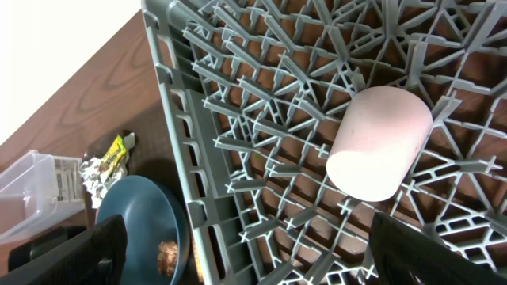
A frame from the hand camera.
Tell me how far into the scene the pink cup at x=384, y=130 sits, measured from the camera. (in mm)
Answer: Roughly 204 mm from the viewpoint.
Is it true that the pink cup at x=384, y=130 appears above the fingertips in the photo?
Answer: Yes.
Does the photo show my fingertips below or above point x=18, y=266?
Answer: In the photo, the fingertips are above point x=18, y=266.
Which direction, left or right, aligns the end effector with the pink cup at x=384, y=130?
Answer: Hmm, right.
